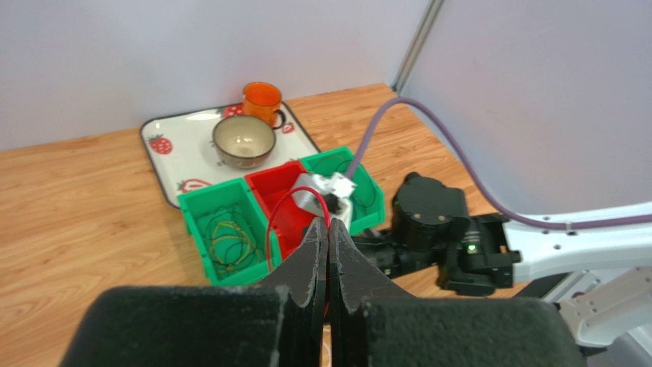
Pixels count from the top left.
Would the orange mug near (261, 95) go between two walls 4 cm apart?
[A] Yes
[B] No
B
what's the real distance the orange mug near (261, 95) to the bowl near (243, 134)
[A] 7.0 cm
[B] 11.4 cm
B
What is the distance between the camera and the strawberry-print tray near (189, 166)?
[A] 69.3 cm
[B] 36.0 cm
A
